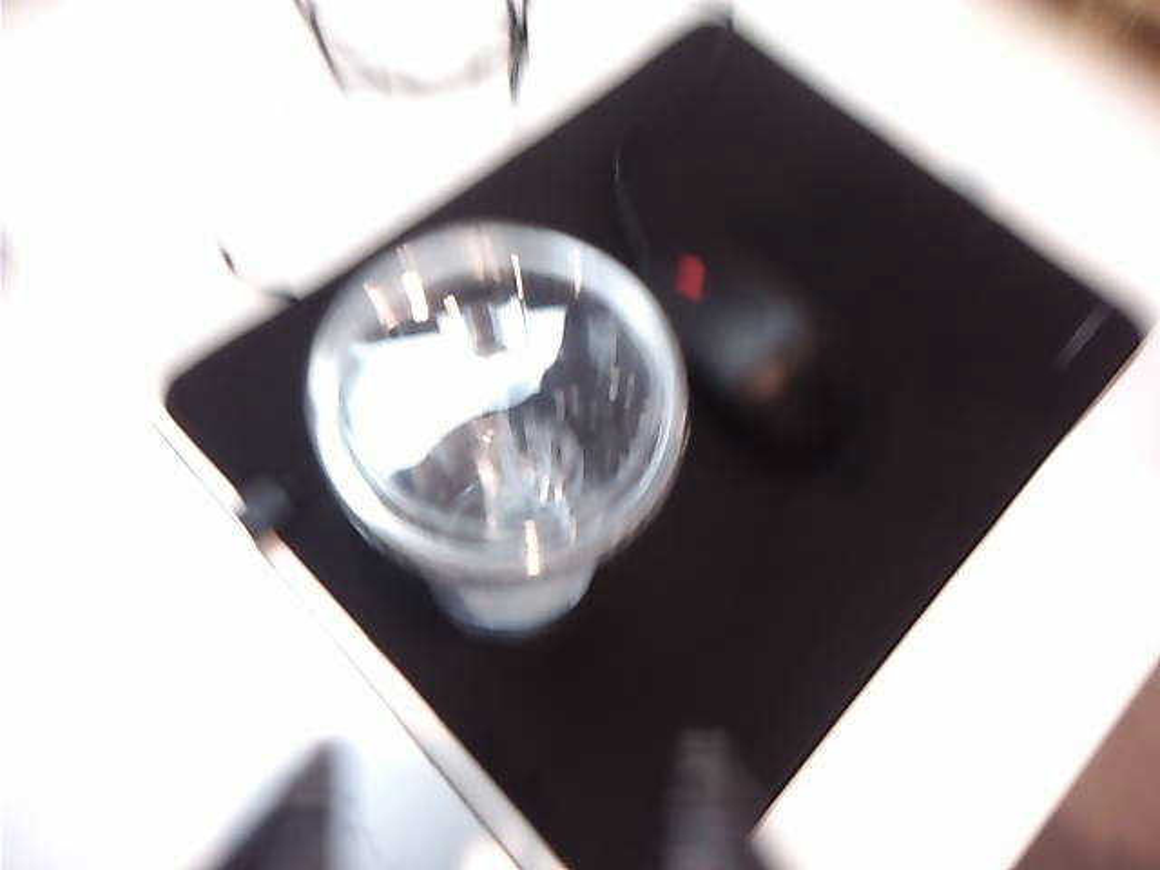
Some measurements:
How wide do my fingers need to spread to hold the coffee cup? 9.9 cm
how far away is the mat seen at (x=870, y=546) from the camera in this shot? 33.7 cm
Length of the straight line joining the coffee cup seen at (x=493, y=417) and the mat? 19.6 cm
